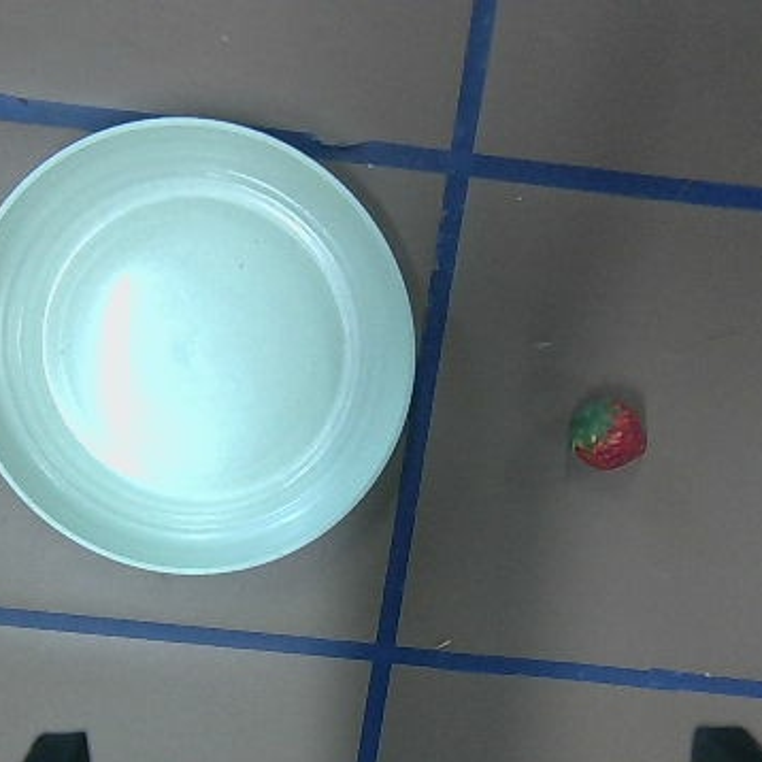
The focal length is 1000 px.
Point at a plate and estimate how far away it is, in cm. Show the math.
Location: (188, 324)
Edge pixels: (167, 572), (205, 120)
Size in pixels = √((205 - 167)² + (572 - 120)²) = 454 px
Physical size ≈ 19.6 cm
Depth = focal length · physical size / size in pixels = 1000 · 19.6 / 454 = 43.2 cm
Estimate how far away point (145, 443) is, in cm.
45.9
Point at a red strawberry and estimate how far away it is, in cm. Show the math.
Location: (605, 426)
Edge pixels: (571, 434), (645, 434)
Size in pixels = 645 - 571 = 74 px
Physical size ≈ 3.2 cm
Depth = focal length · physical size / size in pixels = 1000 · 3.2 / 74 = 43.2 cm
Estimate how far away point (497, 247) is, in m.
0.440
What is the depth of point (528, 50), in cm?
41.4
